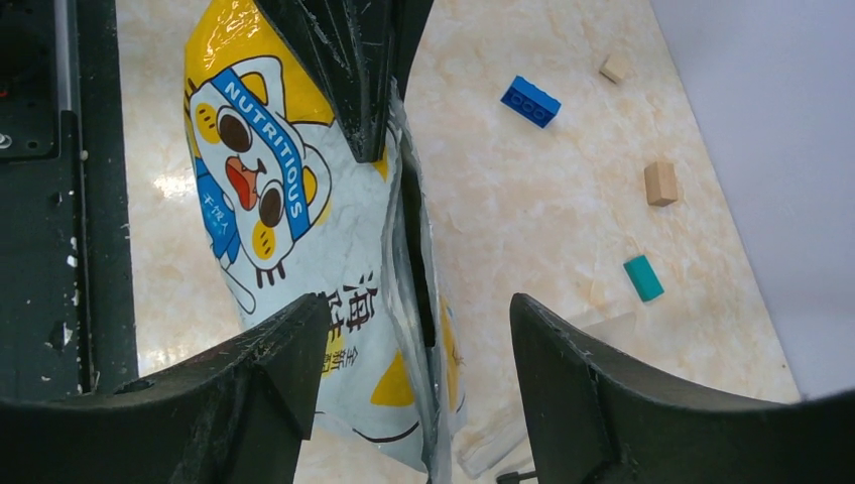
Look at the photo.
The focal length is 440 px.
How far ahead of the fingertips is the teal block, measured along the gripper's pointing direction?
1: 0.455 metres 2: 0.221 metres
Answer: 2
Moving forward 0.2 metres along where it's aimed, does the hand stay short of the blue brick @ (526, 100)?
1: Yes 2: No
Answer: 1
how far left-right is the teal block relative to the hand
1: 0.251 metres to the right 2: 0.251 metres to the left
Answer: 1
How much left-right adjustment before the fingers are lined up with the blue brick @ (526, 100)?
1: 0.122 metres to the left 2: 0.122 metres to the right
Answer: 2
